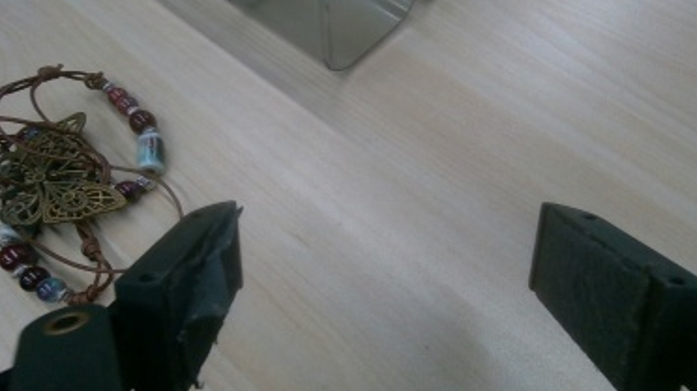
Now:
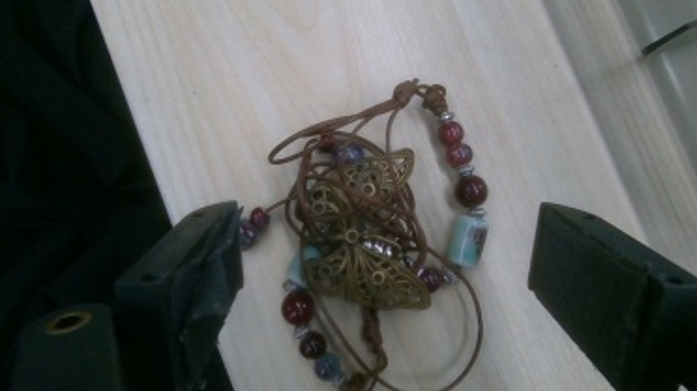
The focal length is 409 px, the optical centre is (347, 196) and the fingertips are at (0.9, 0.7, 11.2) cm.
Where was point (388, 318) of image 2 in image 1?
[100, 229]
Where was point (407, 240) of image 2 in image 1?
[90, 165]
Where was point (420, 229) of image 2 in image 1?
[100, 155]
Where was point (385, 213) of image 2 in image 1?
[68, 155]
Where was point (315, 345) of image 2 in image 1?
[34, 275]
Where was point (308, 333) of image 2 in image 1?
[24, 269]
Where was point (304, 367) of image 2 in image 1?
[30, 297]
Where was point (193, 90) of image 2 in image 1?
out of view
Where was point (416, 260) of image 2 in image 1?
[104, 176]
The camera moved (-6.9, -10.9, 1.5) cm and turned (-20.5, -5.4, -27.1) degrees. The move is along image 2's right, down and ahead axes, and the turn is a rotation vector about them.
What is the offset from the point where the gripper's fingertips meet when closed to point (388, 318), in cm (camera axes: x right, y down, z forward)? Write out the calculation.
Match in image 1: (100, 229)
Lens distortion: small
With the camera's turn undone = (100, 229) rotated by (20.5, 5.4, 27.1) degrees = (178, -27)
Disparity in y = -27 - 318 = -345 px
Pixels from centre = -27 - 196 = -223 px
Depth = (focal length × move down - pixels from centre × move ahead) / disparity = (409 × (-10.9) - (-223) × 1.5) / (-345) = (-4458.1 - (-334.5)) / (-345) = -4123.6 / (-345) = 12.0 cm
Right of the camera = (x - centre x) × depth / focal length = (388 - 347) × 12.0 / 409 = 1.2 cm
Down from the camera = (y - centre y) × depth / focal length = (318 - 196) × 12.0 / 409 = 3.6 cm
Offset = (right, down, depth) - fingertips = (1.2, 3.6, 12.0) - (0.9, 0.7, 11.2) = (0.3, 2.9, 0.8) cm
Would the fingertips close on that exact spot? no
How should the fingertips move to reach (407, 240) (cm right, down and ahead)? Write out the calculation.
Match in image 1: (90, 165)
Lens distortion: small
With the camera's turn undone = (90, 165) rotated by (20.5, 5.4, 27.1) degrees = (188, -104)
Disparity in y = -104 - 240 = -344 px
Pixels from centre = -104 - 196 = -300 px
Depth = (focal length × move down - pixels from centre × move ahead) / disparity = (409 × (-10.9) - (-300) × 1.5) / (-344) = (-4458.1 - (-450)) / (-344) = -4008.1 / (-344) = 11.7 cm
Right of the camera = (x - centre x) × depth / focal length = (407 - 347) × 11.7 / 409 = 1.7 cm
Down from the camera = (y - centre y) × depth / focal length = (240 - 196) × 11.7 / 409 = 1.3 cm
Offset = (right, down, depth) - fingertips = (1.7, 1.3, 11.7) - (0.9, 0.7, 11.2) = (0.8, 0.6, 0.5) cm
Would the fingertips close on that exact spot? yes
